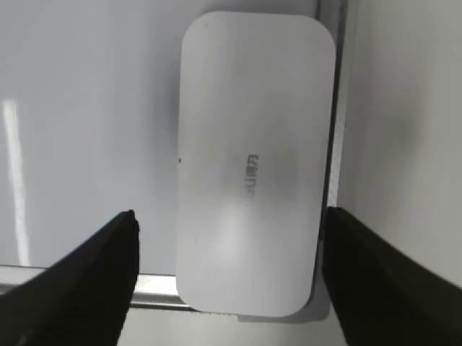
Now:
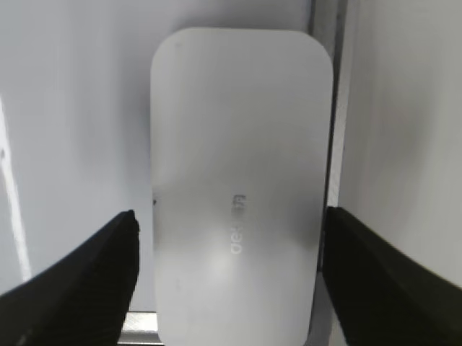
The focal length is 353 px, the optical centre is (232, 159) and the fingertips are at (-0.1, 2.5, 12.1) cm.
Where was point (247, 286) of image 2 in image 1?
[255, 247]
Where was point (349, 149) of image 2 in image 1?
[348, 142]
